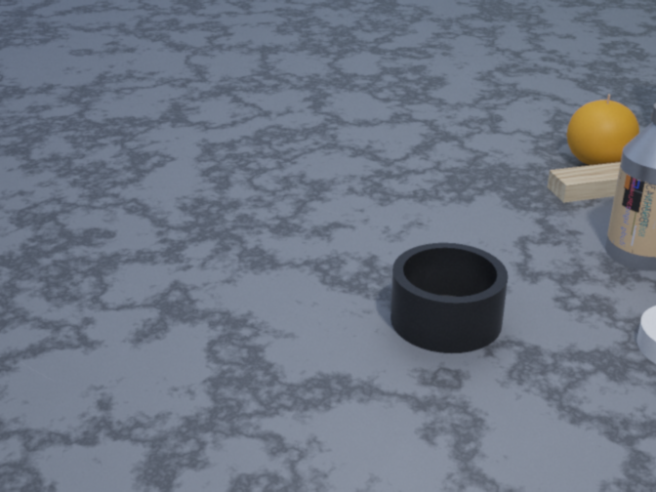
When the bottle @ (654,192) and the spot at pixel (342,6) are compared by camera distance, the farther is the spot at pixel (342,6).
From the lens, the spot at pixel (624,224) is about 78.4cm away.
Depth comparison of the spot at pixel (116,286) and the spot at pixel (415,206): the farther is the spot at pixel (415,206).
The spot at pixel (247,95) has a depth from the camera of 119.3cm.
Looking through the camera, the spot at pixel (346,251) is about 82.3cm away.
The depth of the spot at pixel (89,266) is 80.0cm.
